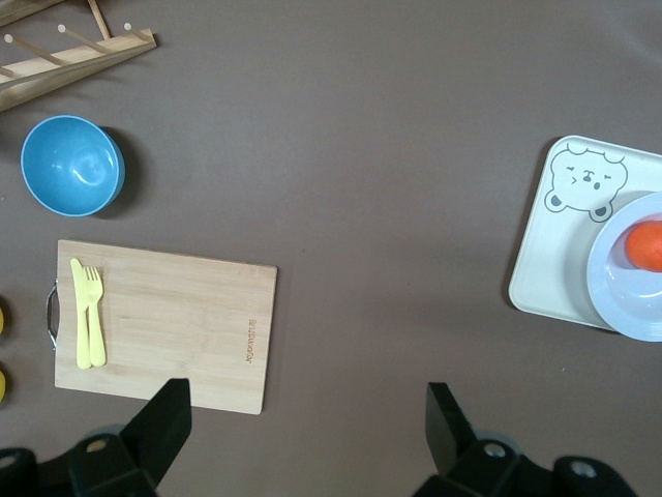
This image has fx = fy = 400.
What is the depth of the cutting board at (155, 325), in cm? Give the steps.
Physical span: about 32.3 cm
Edges: (60, 314), (268, 340)
Span in pixels = sqrt((268 - 60)^2 + (340 - 314)^2) = 210 px
Distance = focal length * physical span / span in pixels = 400 * 32.3 / 210 = 61.5 cm
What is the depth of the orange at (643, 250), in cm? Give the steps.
Physical span: about 6.7 cm
Edges: (643, 222), (643, 268)
Span in pixels = 268 - 222 = 46 px
Distance = focal length * physical span / span in pixels = 400 * 6.7 / 46 = 58.3 cm
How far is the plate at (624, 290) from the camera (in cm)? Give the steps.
Physical span: about 19.1 cm
Edges: (624, 207), (624, 334)
Span in pixels = 334 - 207 = 127 px
Distance = focal length * physical span / span in pixels = 400 * 19.1 / 127 = 60.2 cm
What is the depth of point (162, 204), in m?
0.600
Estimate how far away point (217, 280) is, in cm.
60.0
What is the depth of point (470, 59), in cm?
56.7
